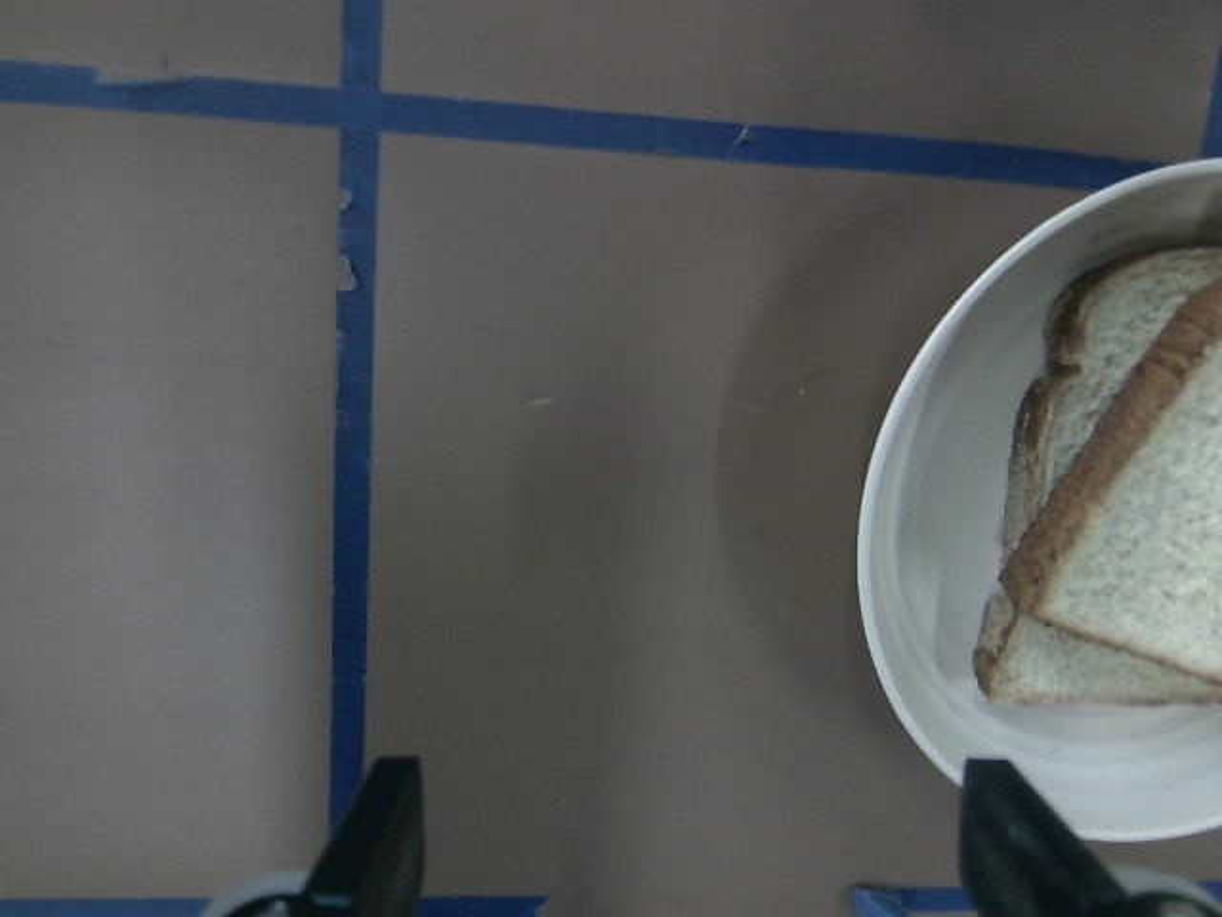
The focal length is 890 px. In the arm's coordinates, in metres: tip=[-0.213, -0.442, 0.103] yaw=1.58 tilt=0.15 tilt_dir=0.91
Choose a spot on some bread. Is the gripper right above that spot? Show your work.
Bread: at (1110, 316)
Going straight down, the gripper lands at: (618, 582)
Gap right in the picture ≈ 0.135 m
Gap up in the picture ≈ 0.076 m
Picture right, in the arm's axes = (cos(yaw), sin(yaw)) = (cos(1.58), sin(1.58)) = (-0.009, 1.000)
Picture up, in the arm's axes = (-sin(yaw), cos(yaw)) = (-1.000, -0.009)
Move = gap right × picture right + gap up × picture up = 0.135 × (-0.009, 1.000) + 0.076 × (-1.000, -0.009) = (-0.077, 0.134) m
Goal = tip + move = (-0.213, -0.442) + (-0.077, 0.134) = (-0.290, -0.308) m
Length of the move = √((-0.077)² + 0.134²) = 0.155 m
Lined up (within 0.02 m)? 0.155 ≥ 0.02, so no
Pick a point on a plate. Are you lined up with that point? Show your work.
Plate: at (1127, 772)
Going straight down, the gripper lands at: (618, 582)
Gap right in the picture ≈ 0.160 m
Gap up in the picture ≈ -0.068 m
Picture right, in the arm's axes = (cos(yaw), sin(yaw)) = (cos(1.58), sin(1.58)) = (-0.009, 1.000)
Picture up, in the arm's axes = (-sin(yaw), cos(yaw)) = (-1.000, -0.009)
Move = gap right × picture right + gap up × picture up = 0.160 × (-0.009, 1.000) + (-0.068) × (-1.000, -0.009) = (0.067, 0.161) m
Goal = tip + move = (-0.213, -0.442) + (0.067, 0.161) = (-0.146, -0.281) m
Length of the move = √(0.067² + 0.161²) = 0.174 m
Lined up (within 0.02 m)? 0.174 ≥ 0.02, so no
